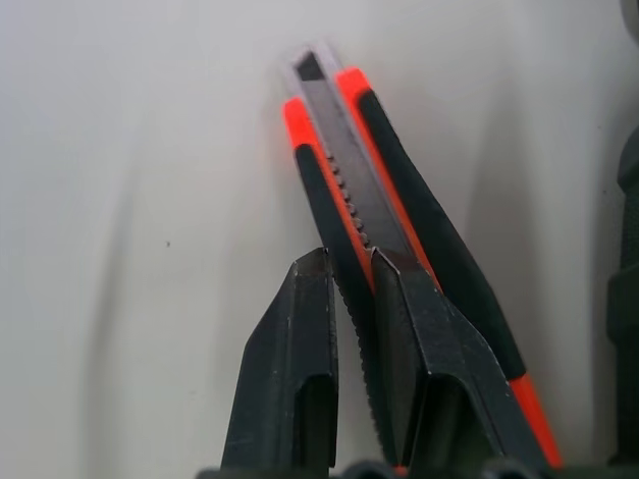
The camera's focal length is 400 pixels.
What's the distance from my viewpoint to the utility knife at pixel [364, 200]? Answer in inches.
That's 4.3 inches.

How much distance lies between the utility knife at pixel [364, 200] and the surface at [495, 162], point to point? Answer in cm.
Roughly 4.6 centimeters in a straight line.

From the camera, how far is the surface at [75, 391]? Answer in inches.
Maybe 4.5 inches.

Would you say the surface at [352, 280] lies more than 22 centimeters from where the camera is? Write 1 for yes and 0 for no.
0

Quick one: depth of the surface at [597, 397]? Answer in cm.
9.7 centimeters from the camera.

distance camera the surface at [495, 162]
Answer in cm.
It's 12.3 centimeters away.

